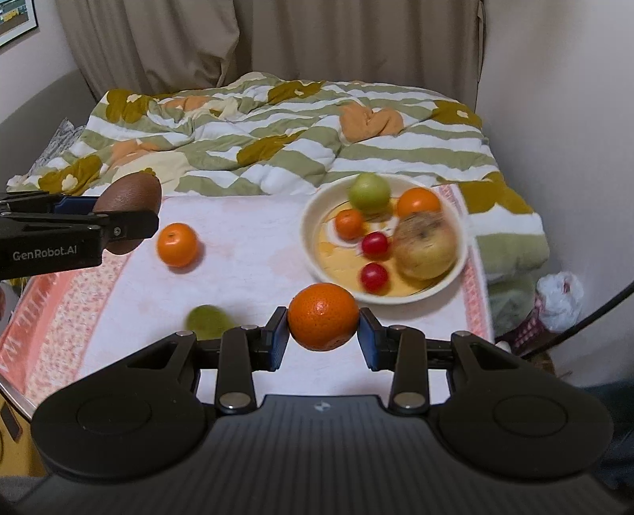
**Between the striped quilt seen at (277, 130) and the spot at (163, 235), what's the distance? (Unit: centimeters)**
about 67.5 centimeters

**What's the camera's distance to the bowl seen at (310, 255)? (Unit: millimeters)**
about 318 millimeters

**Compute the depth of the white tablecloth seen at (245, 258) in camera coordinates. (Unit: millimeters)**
about 363 millimeters

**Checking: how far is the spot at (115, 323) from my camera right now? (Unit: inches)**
about 12.2 inches

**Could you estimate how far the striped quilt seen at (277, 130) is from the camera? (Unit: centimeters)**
about 89.3 centimeters

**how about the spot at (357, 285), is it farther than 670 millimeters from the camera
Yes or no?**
no

